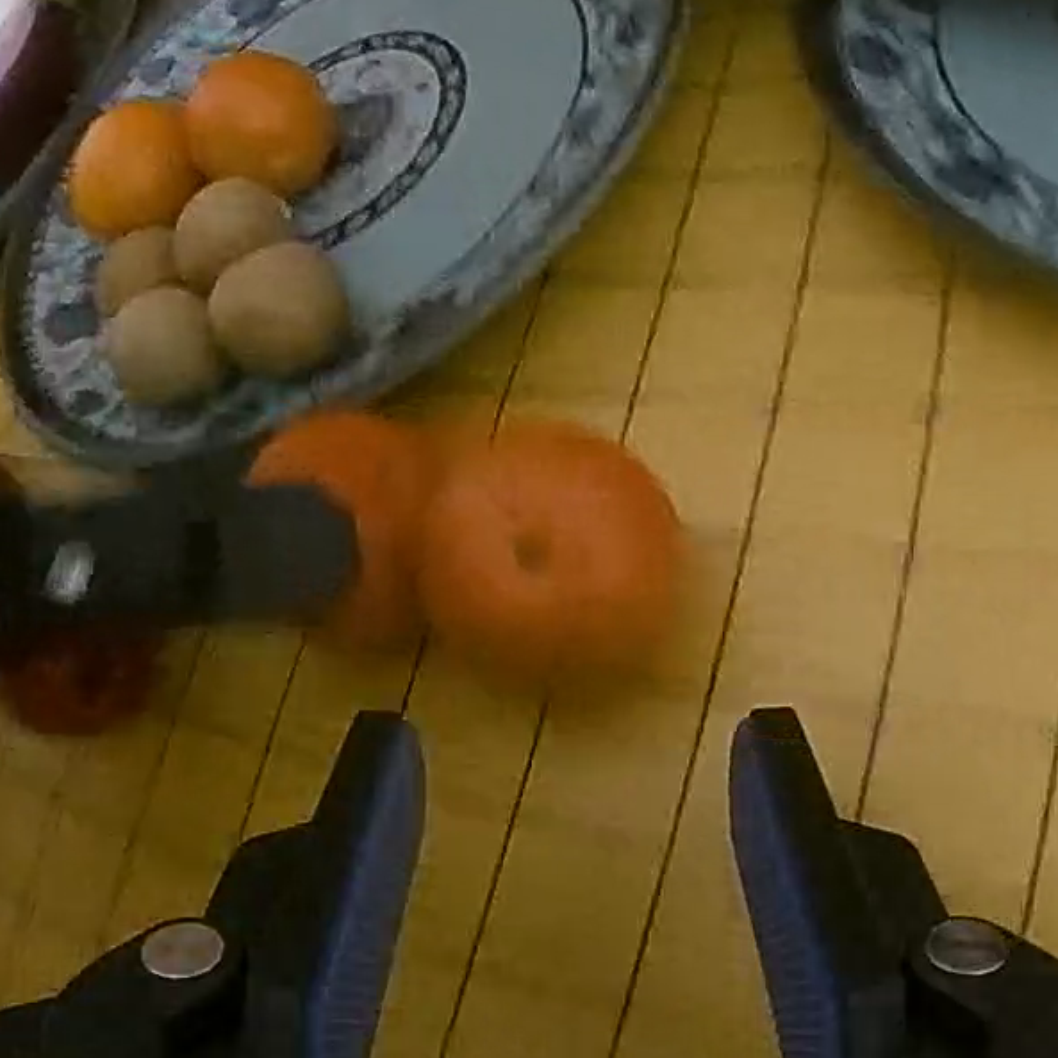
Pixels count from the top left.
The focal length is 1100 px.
What gripper opening do I need for the tan round fruit at (277, 304) in cm? Leave out the unit.
=> 2.3
Seen from the camera, which is farther off, the tan round fruit at (277, 304) or the blue-patterned plate at (486, 22)?
=> blue-patterned plate
How far apart are the blue-patterned plate at (486, 22) and the tan round fruit at (277, 304) in real space, point to point in cm? Leave out the unit.
=> 9.0
